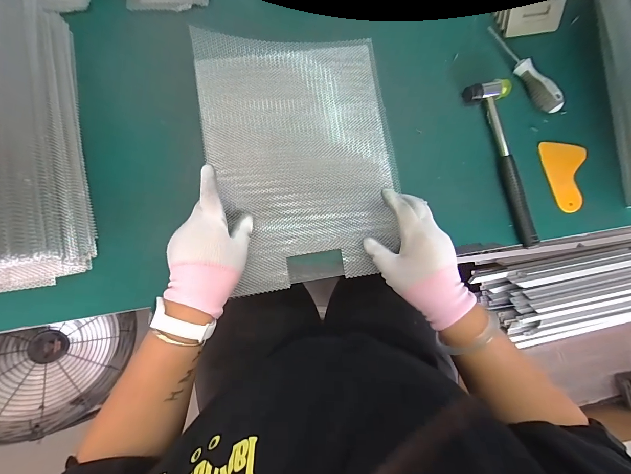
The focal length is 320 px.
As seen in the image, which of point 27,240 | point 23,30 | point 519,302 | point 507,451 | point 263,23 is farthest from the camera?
point 519,302

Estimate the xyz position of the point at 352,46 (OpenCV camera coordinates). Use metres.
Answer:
(0.053, -0.270, 0.449)

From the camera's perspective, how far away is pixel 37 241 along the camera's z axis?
33.3cm

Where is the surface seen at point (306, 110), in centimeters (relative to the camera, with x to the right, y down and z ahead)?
(-1.3, -17.7, 44.4)

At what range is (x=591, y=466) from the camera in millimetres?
219

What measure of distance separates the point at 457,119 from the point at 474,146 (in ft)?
0.161

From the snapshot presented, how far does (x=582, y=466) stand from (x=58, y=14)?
28.76 inches

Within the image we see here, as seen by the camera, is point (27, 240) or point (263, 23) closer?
point (27, 240)

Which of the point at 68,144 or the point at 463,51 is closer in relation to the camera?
the point at 68,144

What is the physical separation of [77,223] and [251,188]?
21.6 cm

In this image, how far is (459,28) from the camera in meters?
0.479

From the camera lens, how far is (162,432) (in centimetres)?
32.5

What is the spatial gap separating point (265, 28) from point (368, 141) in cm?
29.4

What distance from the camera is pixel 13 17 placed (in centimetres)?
35.8

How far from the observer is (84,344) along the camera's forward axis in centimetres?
85.6

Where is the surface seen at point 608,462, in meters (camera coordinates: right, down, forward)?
(0.203, 0.156, 0.219)

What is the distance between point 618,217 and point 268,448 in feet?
1.845

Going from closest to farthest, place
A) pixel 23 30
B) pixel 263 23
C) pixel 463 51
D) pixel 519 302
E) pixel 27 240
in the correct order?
pixel 27 240
pixel 23 30
pixel 463 51
pixel 263 23
pixel 519 302

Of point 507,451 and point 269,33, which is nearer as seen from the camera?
point 507,451

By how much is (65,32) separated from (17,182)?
256 millimetres

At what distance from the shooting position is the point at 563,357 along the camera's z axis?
90.2 centimetres

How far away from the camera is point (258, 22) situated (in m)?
0.539

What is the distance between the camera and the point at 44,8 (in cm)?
41.7
